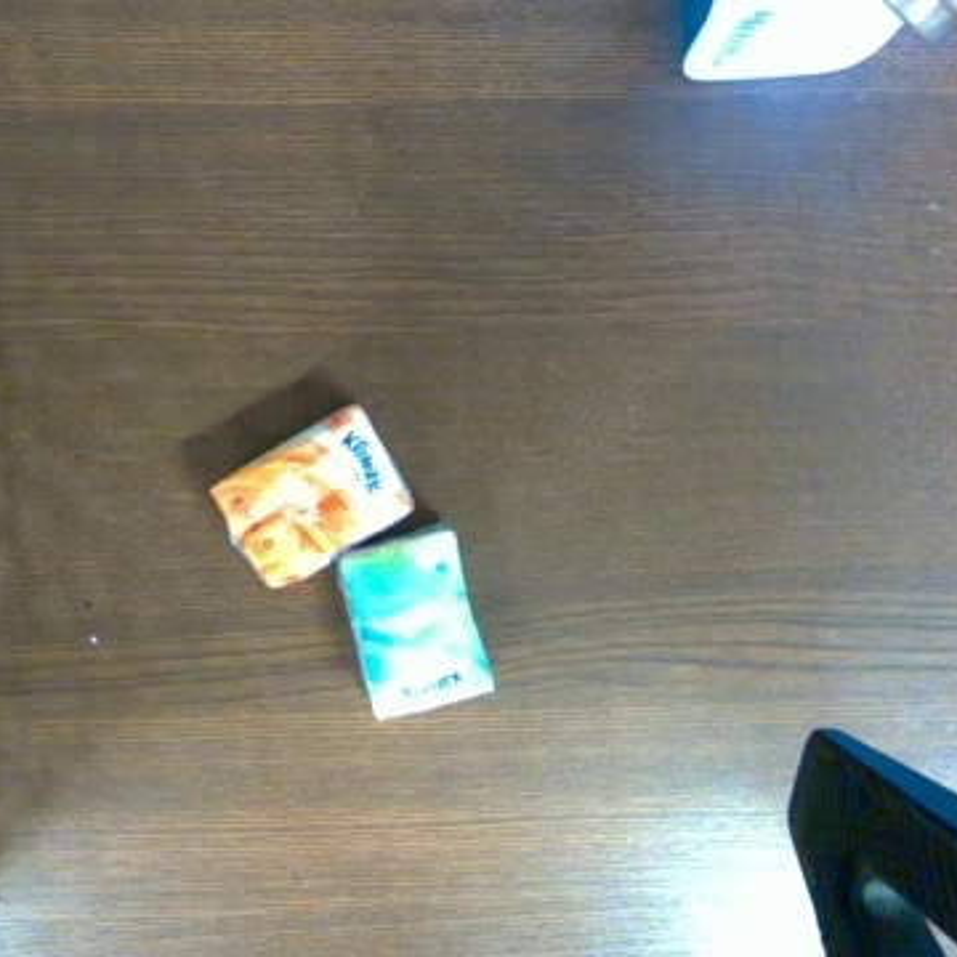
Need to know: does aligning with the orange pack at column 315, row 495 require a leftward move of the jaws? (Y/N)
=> Y
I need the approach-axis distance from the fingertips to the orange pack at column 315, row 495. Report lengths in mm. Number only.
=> 262
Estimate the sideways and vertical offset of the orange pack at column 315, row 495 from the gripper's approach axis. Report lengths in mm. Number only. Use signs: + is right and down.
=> -26, 98
